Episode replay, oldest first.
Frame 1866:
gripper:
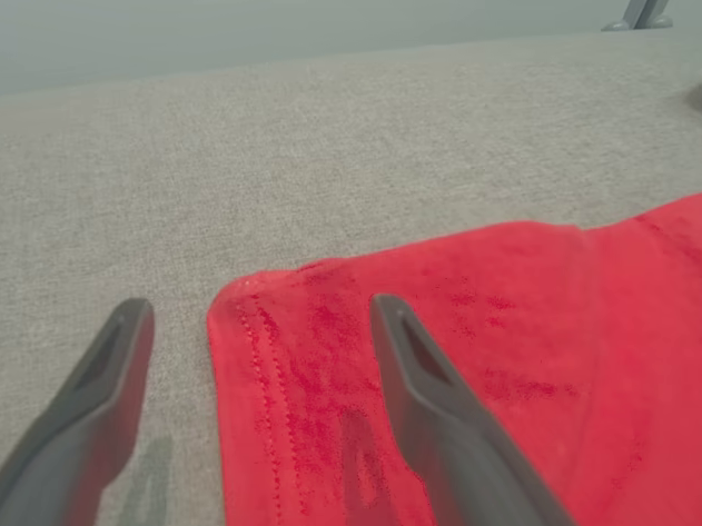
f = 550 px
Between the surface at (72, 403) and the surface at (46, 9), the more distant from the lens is the surface at (46, 9).
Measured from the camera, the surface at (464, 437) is 77 mm away.
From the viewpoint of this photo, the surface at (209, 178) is 218 mm away.
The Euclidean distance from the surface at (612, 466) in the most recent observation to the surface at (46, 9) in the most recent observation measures 543 mm.
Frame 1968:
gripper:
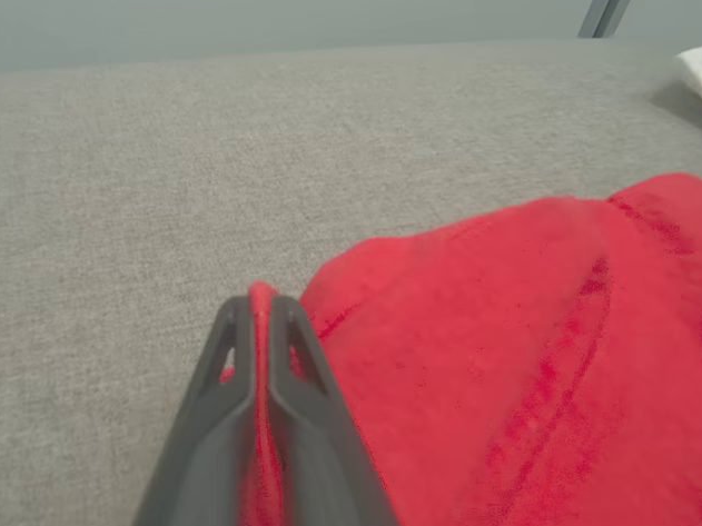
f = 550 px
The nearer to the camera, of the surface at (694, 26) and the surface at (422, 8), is the surface at (422, 8).
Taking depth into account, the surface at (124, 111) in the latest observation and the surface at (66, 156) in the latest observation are 40 mm apart.
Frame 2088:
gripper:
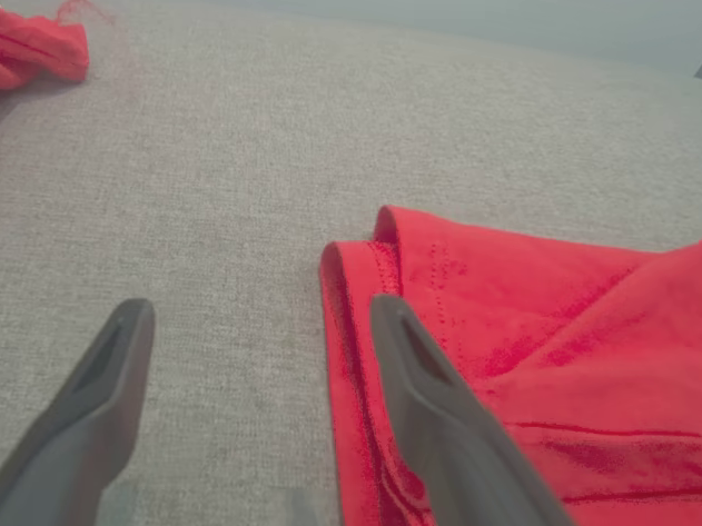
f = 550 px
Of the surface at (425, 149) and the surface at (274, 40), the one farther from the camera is the surface at (274, 40).
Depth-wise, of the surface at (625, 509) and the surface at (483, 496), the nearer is the surface at (483, 496).
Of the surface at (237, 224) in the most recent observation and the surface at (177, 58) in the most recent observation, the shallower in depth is the surface at (237, 224) in the most recent observation.
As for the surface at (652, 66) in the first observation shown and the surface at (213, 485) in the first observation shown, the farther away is the surface at (652, 66) in the first observation shown.
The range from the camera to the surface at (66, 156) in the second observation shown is 192 mm.
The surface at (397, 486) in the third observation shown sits 142 mm from the camera.
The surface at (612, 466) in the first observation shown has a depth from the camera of 144 mm.
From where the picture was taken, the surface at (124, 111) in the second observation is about 222 mm away.
